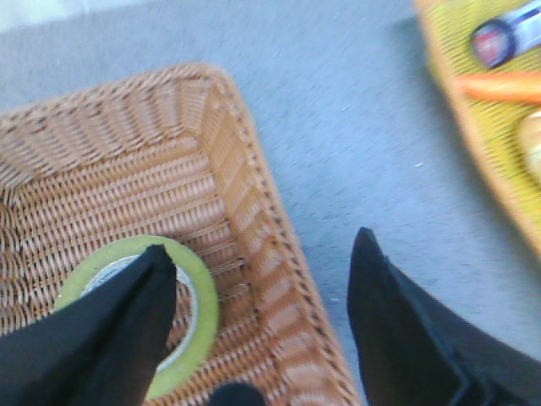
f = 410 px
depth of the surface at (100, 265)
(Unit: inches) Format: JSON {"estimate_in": 11.8}
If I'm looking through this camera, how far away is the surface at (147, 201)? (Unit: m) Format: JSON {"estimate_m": 0.375}
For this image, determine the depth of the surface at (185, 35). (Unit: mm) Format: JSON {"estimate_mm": 469}
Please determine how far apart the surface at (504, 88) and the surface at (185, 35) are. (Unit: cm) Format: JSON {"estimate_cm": 34.4}
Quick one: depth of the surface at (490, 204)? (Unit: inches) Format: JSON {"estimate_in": 16.2}
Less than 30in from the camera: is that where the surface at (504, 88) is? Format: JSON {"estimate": true}
